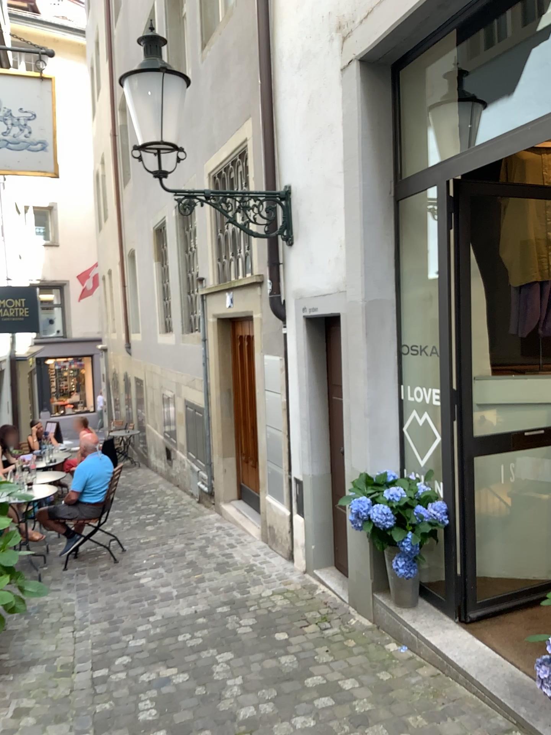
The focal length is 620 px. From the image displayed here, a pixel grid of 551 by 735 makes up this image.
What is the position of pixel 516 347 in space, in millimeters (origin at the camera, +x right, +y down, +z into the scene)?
(1610, -120, 4137)

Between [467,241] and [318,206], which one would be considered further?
[318,206]

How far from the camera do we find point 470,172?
11.2ft

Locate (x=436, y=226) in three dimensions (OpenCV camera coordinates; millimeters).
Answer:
(860, -746, 3322)

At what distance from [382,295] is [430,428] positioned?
0.86 meters

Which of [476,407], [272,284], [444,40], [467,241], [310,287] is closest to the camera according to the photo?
[467,241]

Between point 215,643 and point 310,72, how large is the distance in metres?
3.69

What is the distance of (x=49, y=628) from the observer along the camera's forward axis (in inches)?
161

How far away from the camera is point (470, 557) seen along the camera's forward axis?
335 centimetres

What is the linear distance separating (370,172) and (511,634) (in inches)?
104

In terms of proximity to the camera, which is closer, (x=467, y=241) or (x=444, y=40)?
(x=467, y=241)

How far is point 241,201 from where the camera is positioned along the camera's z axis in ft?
15.0

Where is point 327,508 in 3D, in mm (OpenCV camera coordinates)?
(381, 1076, 4645)

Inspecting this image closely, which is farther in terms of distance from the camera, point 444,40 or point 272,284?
point 272,284

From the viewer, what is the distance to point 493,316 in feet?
13.7

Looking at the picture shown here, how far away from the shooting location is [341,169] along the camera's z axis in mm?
3727

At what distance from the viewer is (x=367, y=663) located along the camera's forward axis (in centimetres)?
322

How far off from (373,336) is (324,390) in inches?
40.2

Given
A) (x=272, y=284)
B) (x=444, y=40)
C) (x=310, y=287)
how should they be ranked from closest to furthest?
(x=444, y=40), (x=310, y=287), (x=272, y=284)

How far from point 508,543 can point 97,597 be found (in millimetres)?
2987

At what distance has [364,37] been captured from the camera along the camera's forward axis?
10.9ft

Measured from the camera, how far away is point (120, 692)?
321cm

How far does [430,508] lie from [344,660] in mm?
928
